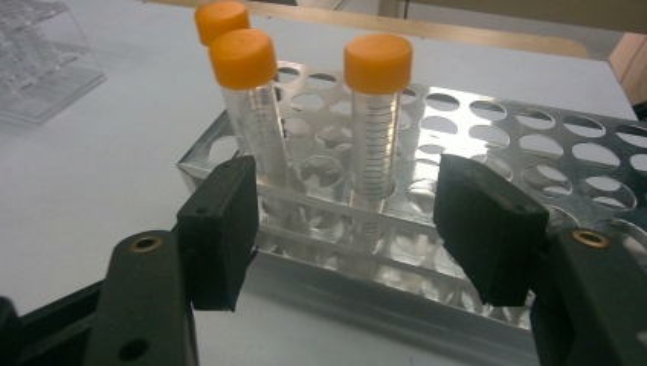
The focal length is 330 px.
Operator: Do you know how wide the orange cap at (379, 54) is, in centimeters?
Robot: 1.9 centimeters
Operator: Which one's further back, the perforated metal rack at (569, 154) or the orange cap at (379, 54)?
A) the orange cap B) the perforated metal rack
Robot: B)
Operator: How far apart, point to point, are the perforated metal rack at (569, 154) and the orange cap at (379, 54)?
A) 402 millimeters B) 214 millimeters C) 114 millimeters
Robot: C)
